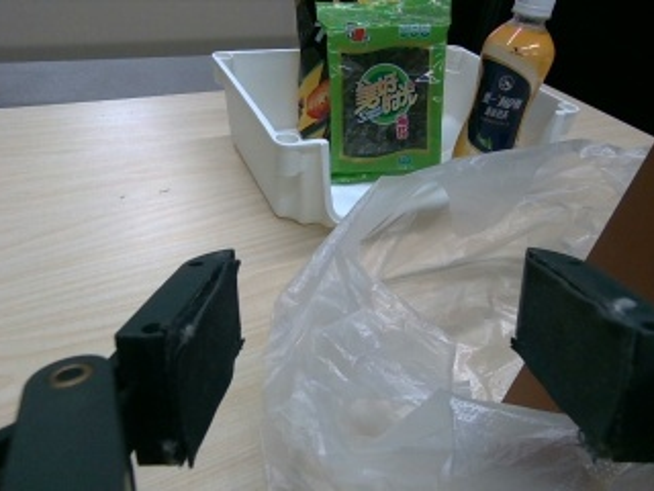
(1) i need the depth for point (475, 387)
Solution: It's roughly 10.0in from the lens.
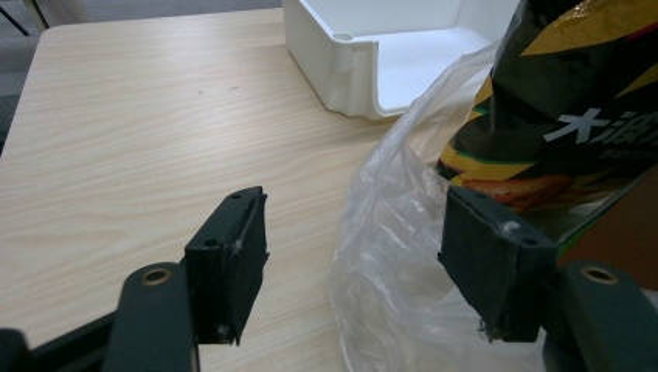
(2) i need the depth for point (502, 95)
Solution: It's roughly 6.5in from the lens.
